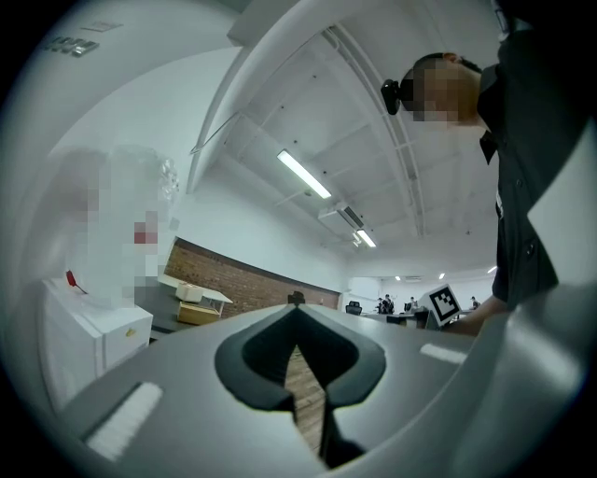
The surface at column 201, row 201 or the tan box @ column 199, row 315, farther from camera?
surface at column 201, row 201
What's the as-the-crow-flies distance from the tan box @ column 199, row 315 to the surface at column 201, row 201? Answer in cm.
230.3
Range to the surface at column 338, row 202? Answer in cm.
315.0
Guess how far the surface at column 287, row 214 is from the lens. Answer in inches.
144.9
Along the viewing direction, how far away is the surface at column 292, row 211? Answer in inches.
144.9
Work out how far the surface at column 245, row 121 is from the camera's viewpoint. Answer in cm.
171.8
